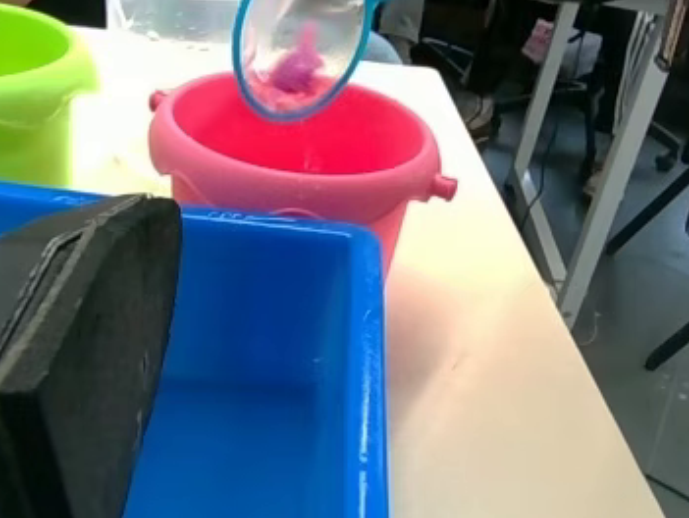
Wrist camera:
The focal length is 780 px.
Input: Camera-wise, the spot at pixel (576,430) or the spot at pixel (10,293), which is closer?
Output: spot at pixel (10,293)
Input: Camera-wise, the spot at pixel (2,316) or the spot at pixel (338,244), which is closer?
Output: spot at pixel (2,316)
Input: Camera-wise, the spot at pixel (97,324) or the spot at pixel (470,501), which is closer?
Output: spot at pixel (97,324)
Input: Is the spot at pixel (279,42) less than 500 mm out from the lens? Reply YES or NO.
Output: YES
